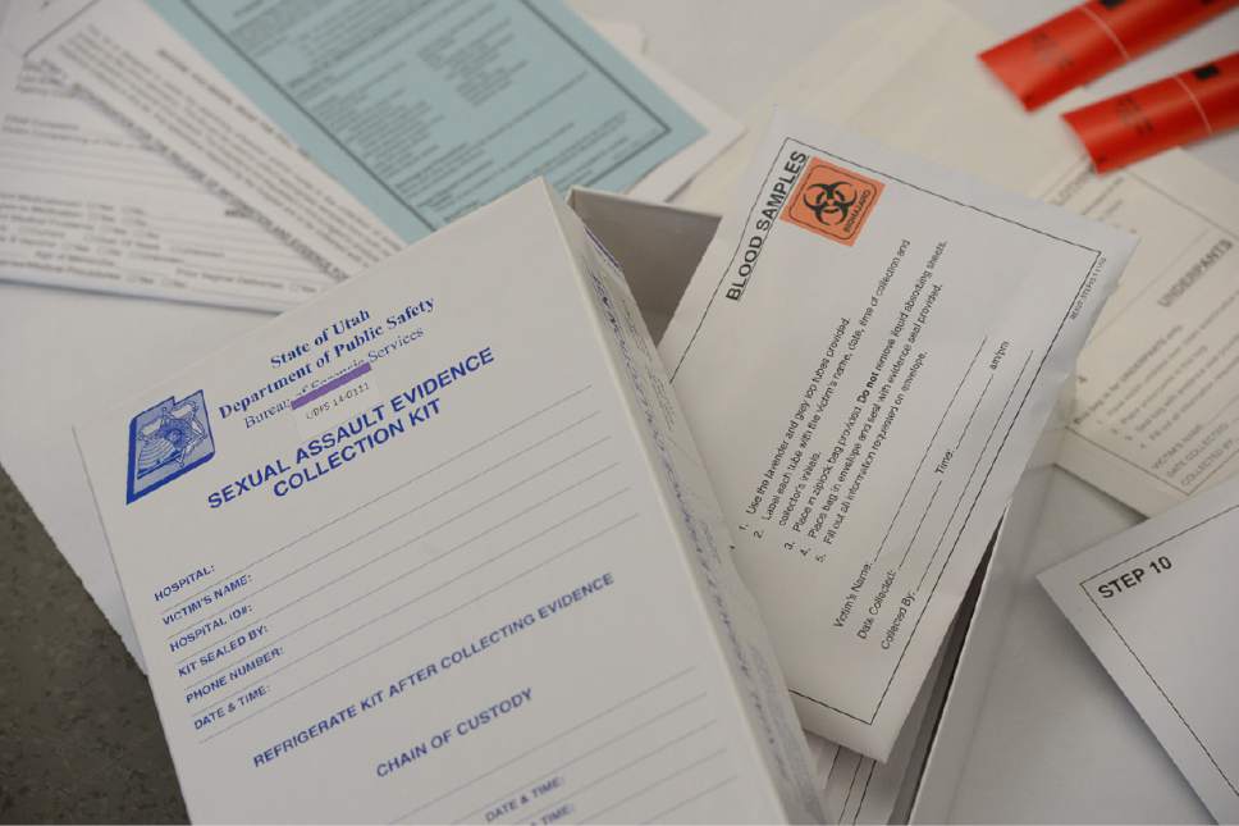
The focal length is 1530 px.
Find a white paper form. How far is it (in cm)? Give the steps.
Position in the image: (874, 398)
Opposite edges: (828, 736), (905, 158)
Size in pixels = sqrt((905 - 828)^2 + (736 - 158)^2) = 583 px
Actual size: about 18.3 cm
Depth = focal length * actual size / size in pixels = 1530 * 18.3 / 583 = 48.0 cm
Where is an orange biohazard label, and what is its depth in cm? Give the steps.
Position in the image: (832, 201)
Opposite edges: (787, 202), (877, 200)
Size in pixels = sqrt((877 - 787)^2 + (202 - 200)^2) = 90 px
Actual size: about 2.9 cm
Depth = focal length * actual size / size in pixels = 1530 * 2.9 / 90 = 49.3 cm
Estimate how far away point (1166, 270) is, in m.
0.592
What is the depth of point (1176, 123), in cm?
60.8
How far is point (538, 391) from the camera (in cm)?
42.1
